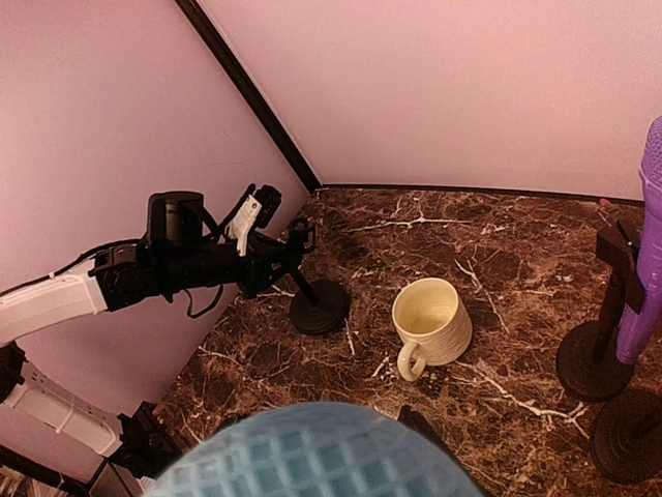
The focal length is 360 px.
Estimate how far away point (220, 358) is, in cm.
68.5
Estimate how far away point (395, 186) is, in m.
0.797
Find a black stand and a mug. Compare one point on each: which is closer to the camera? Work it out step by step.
Black stand: at (592, 375), depth: about 32.0 cm
Mug: at (430, 318), depth: about 48.3 cm
Comparison: 32.0 < 48.3
Closer to the camera: black stand
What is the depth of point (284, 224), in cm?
95.3
